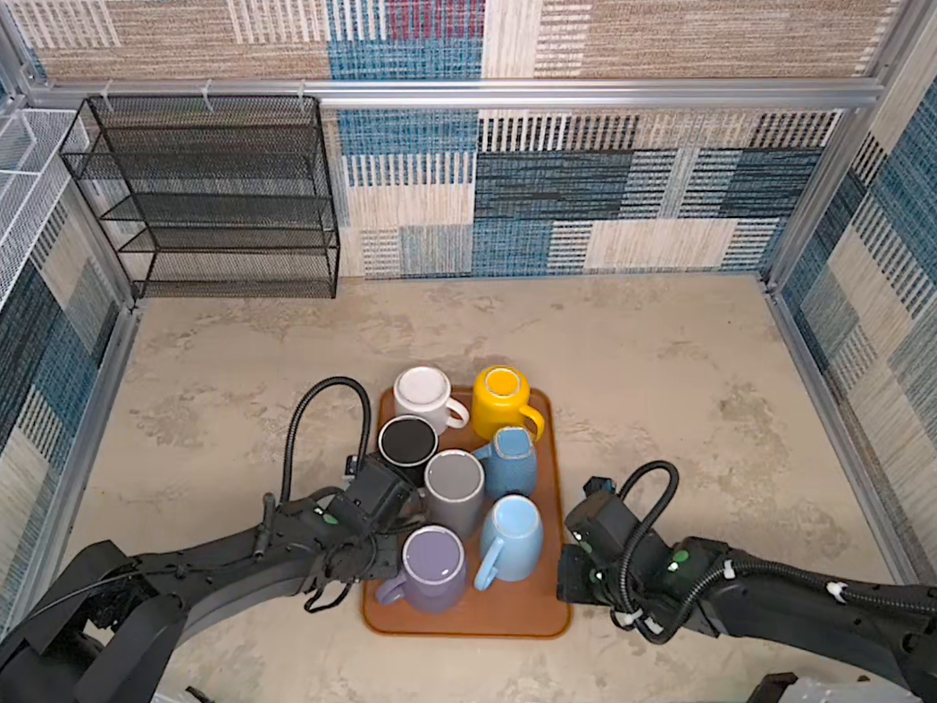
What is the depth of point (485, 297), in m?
1.214
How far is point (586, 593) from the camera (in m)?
0.783
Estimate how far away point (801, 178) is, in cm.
112.3
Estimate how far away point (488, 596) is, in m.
0.879
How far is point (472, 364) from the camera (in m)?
1.117
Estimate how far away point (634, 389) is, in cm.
107.0
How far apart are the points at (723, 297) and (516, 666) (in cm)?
73.6
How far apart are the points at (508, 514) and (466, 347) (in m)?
0.373
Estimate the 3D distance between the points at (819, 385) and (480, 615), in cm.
71.7
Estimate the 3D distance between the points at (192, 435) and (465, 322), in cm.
48.3
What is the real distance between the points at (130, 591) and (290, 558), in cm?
14.0
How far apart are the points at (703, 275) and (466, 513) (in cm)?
70.1
